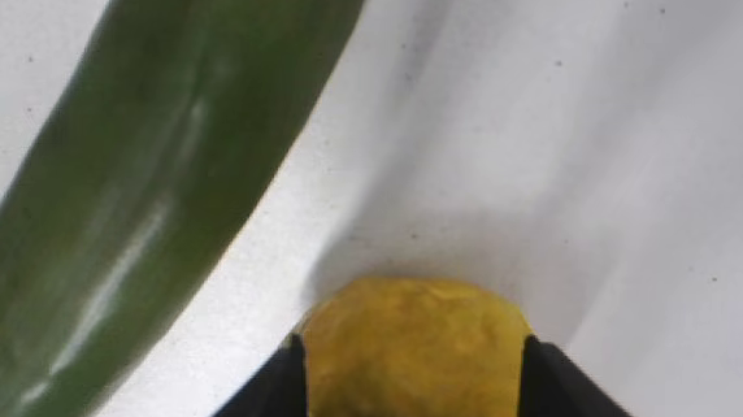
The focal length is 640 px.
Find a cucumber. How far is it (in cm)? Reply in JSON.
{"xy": [198, 82], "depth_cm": 11.1}
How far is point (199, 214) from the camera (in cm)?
12.2
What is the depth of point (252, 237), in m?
0.164
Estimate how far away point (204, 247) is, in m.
0.128
